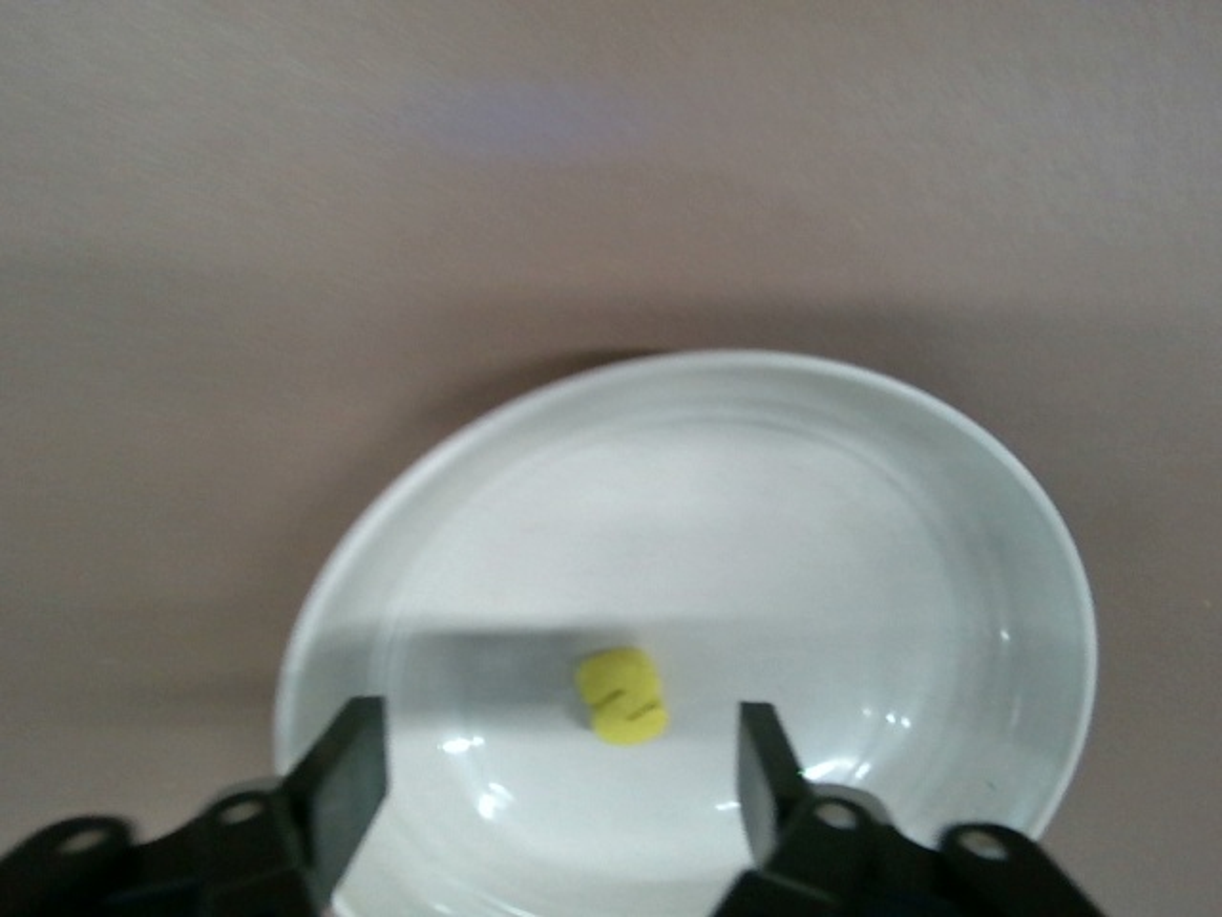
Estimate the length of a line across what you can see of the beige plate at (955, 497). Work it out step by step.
Physical size ≈ 18.6 cm
Edge pixels: (275, 731), (1072, 542)
Size in pixels = √((1072 − 275)² + (731 − 542)²) = 819 px
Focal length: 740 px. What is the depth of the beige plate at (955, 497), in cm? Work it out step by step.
Distance from the camera = focal length × physical size / size in pixels = 740 × 18.6 / 819 = 16.8 cm
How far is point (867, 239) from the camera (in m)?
0.168
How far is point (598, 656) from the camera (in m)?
0.188
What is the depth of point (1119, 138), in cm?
16.6
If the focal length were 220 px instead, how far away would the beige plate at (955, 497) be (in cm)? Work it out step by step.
Distance from the camera = focal length × physical size / size in pixels = 220 × 18.6 / 819 = 5.0 cm
